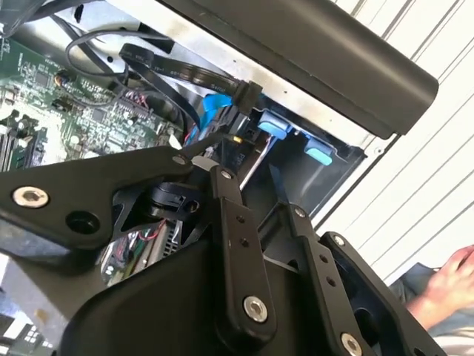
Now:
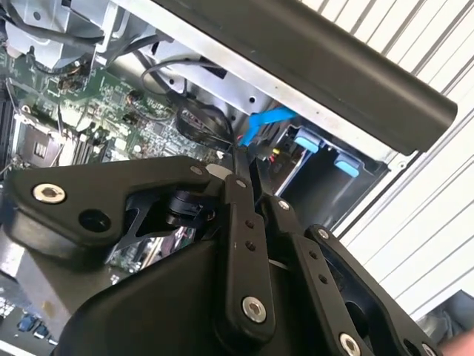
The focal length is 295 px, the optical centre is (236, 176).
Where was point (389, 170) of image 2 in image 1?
[366, 156]
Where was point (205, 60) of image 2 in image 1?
[146, 29]
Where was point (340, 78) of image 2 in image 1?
[311, 49]
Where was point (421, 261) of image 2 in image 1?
[381, 239]
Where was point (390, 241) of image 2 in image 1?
[353, 222]
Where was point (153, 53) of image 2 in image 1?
[78, 21]
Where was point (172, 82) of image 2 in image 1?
[110, 60]
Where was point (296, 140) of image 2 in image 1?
[260, 125]
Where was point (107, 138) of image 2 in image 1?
[35, 128]
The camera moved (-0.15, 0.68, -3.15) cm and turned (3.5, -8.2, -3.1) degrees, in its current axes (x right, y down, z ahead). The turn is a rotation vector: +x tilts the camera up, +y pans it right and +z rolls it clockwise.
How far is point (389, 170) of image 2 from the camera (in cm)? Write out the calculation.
Match in image 1: (366, 156)
Lens distortion: small
Corrected for the turn = (366, 156) rotated by (-3.5, 8.2, 3.1) degrees = (420, 182)
Disparity in x = 420 - 389 = 31 px
Pixels from centre = 420 - 236 = 184 px
Depth = (focal length × move right - pixels from centre × move ahead) / disparity = (295 × (-0.15) - 184 × (-3.15)) / 31 = (-44.25 - (-579.6)) / 31 = 535.35 / 31 = 17.3 cm
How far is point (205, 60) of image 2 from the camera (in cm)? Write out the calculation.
Match in image 1: (146, 29)
Lens distortion: small
Corrected for the turn = (146, 29) rotated by (-3.5, 8.2, 3.1) degrees = (199, 52)
Disparity in y = 52 - 60 = -8 px, too small to triangulate
Depth ≈ 23.2 cm
